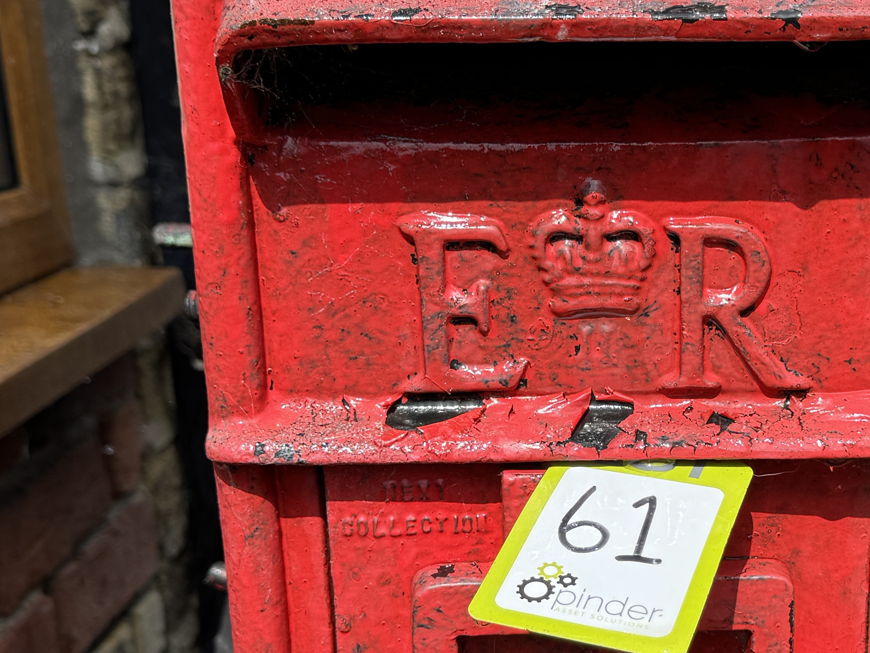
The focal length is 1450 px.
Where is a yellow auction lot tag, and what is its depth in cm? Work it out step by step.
Position in the image: (616, 554)
Edge pixels: (471, 609), (747, 489)
Span in the image = √((747 - 471)² + (609 - 489)²) = 301 px
Actual span ≈ 9.4 cm
Distance = focal length × actual span / span in the image = 1450 × 9.4 / 301 = 45.3 cm
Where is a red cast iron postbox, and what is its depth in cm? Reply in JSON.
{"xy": [590, 252], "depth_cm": 45.9}
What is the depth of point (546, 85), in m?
0.453
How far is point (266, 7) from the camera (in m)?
0.411
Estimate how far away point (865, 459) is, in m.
0.482
